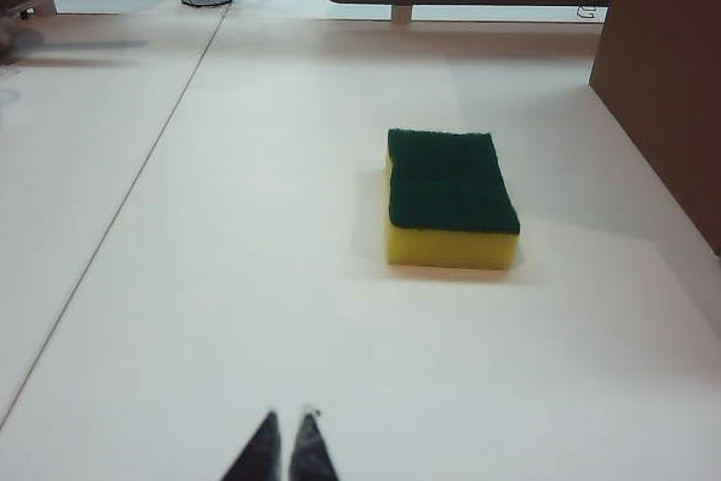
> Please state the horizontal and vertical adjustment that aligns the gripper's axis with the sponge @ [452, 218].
right by 6.7 centimetres / down by 6.8 centimetres
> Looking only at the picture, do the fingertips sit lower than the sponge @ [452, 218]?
yes
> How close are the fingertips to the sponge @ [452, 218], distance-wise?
approx 21.8 centimetres
